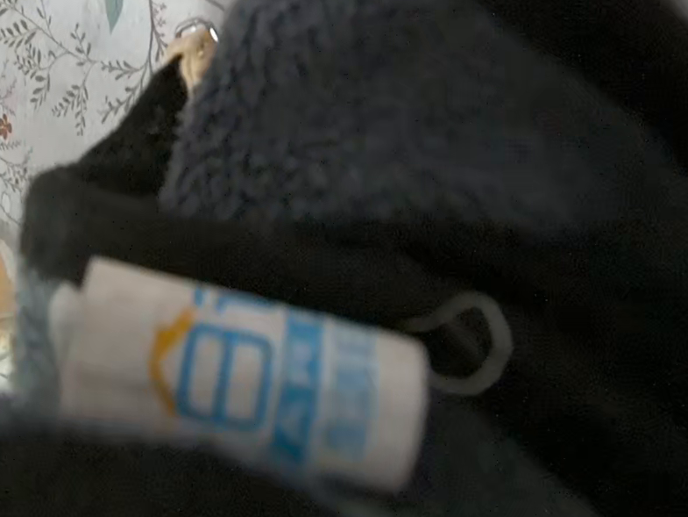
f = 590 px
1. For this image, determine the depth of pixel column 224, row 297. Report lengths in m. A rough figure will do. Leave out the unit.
0.06
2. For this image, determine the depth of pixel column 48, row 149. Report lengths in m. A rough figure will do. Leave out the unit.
0.29
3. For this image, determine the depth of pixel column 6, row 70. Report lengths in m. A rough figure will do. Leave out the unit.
0.30
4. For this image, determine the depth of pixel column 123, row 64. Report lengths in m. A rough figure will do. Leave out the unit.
0.26
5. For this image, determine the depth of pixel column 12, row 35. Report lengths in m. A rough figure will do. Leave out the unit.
0.29
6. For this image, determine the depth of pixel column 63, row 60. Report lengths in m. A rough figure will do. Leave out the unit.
0.28
